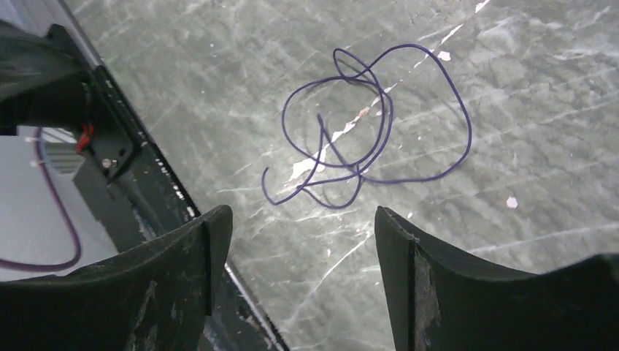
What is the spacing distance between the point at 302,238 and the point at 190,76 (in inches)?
7.59

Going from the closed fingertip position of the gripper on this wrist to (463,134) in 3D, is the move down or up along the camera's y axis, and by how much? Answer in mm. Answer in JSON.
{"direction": "up", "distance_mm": 47}

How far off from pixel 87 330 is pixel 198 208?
0.273 meters

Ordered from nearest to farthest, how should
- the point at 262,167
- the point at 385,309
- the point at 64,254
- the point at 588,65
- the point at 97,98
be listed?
the point at 588,65, the point at 385,309, the point at 262,167, the point at 97,98, the point at 64,254

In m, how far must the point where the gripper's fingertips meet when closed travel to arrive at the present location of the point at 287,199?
0.131

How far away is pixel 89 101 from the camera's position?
0.347m

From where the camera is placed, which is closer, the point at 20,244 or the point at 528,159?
the point at 528,159

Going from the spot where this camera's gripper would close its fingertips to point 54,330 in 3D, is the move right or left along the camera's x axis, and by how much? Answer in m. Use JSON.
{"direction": "left", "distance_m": 0.038}

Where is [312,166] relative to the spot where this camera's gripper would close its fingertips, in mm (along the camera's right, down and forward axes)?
(4, -25, 119)

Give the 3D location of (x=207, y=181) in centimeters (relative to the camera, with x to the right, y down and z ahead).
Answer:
(-10.6, 0.8, 31.2)

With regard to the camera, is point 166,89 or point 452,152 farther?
point 166,89

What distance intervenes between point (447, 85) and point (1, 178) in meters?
0.581

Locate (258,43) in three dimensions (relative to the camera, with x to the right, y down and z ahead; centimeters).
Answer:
(-5.0, -11.6, 28.1)

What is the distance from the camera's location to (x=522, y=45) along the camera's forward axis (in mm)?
207

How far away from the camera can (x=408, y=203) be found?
0.788 feet

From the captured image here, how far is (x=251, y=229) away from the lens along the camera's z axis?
0.296m

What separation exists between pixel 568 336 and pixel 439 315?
0.114 feet

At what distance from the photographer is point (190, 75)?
1.025 feet

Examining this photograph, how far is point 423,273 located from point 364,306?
0.637 feet

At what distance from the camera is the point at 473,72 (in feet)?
0.717

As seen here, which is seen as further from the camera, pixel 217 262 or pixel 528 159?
pixel 528 159

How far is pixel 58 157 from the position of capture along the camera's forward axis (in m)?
0.391

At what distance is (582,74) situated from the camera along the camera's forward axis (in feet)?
0.642

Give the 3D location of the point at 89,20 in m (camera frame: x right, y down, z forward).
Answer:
(-0.263, -0.178, 0.365)

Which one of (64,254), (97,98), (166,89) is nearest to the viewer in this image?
(166,89)

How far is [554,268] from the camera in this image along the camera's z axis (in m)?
0.207

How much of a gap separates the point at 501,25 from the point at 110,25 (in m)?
0.388
